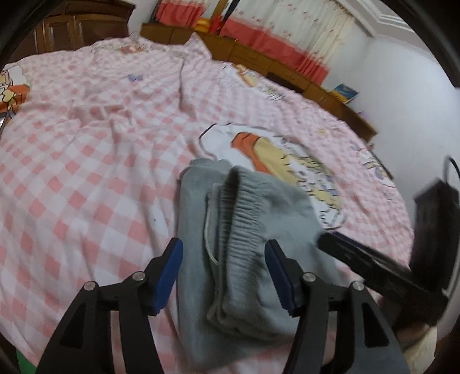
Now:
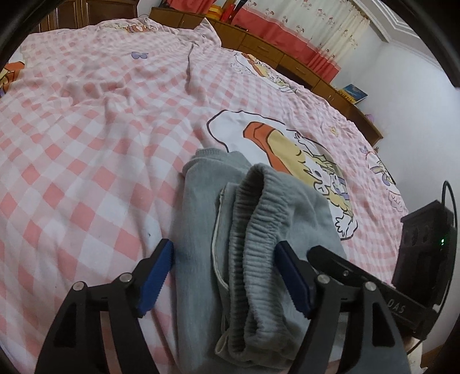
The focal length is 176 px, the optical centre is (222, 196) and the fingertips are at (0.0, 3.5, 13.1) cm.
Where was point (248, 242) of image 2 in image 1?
[233, 228]
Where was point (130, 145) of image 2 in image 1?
[135, 159]
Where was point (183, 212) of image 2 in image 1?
[181, 206]
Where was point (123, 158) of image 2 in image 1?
[131, 169]
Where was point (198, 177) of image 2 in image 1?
[191, 180]
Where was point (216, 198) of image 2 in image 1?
[205, 195]
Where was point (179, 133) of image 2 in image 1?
[175, 148]
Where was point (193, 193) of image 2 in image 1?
[187, 192]
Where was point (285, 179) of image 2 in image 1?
[260, 177]
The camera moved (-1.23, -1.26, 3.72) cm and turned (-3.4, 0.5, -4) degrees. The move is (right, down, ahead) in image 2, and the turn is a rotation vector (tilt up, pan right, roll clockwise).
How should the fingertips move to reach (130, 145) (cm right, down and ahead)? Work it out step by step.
Same point in image 1: (135, 159)
Lens distortion: too large to triangulate
Estimated depth ≈ 12.9 cm
Right of the camera ≈ -7.7 cm
Down from the camera ≈ -4.3 cm
From the fingertips = (right, down, depth) - fingertips = (-7.7, -4.3, 12.9) - (0.0, 3.5, 13.1) = (-7.7, -7.8, -0.2) cm
If I closed now, would that point be between the fingertips? no
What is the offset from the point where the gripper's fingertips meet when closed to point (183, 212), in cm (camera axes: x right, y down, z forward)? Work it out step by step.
Same point in image 1: (181, 206)
Lens distortion: small
Corrected for the turn = (181, 206) rotated by (3.4, -0.5, 4) degrees = (179, 193)
Parallax in y = 193 - 212 = -19 px
Pixels from centre = 193 - 196 = -3 px
Depth = (focal length · move down - pixels from centre · move ahead) / parallax = (176 · (-1.26) - (-3) · 3.72) / (-19) = (-221.76 - (-11.16)) / (-19) = -210.6 / (-19) = 11.1 cm
Right of the camera = (x - centre x) · depth / focal length = (183 - 222) · 11.1 / 176 = -2.5 cm
Down from the camera = (y - centre y) · depth / focal length = (212 - 196) · 11.1 / 176 = 1.0 cm
From the fingertips = (right, down, depth) - fingertips = (-2.5, 1.0, 11.1) - (0.0, 3.5, 13.1) = (-2.5, -2.5, -2.0) cm
If I closed now, would that point be between the fingertips? no
